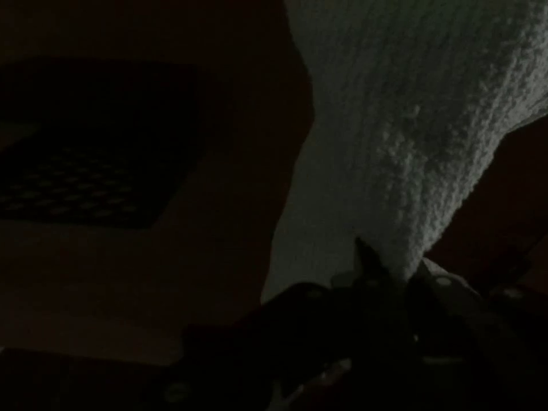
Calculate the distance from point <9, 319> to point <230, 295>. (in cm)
29.2 cm

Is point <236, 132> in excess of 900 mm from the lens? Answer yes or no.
no

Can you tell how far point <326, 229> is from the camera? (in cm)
16.6 cm

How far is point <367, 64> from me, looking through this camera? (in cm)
13.9 cm

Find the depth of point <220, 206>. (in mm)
428 mm

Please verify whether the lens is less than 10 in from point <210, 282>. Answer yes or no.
no

